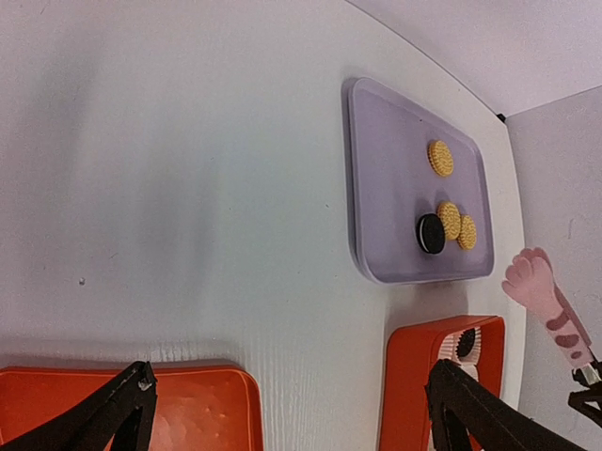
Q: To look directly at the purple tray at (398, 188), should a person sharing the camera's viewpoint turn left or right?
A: right
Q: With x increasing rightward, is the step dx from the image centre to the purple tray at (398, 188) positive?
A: yes
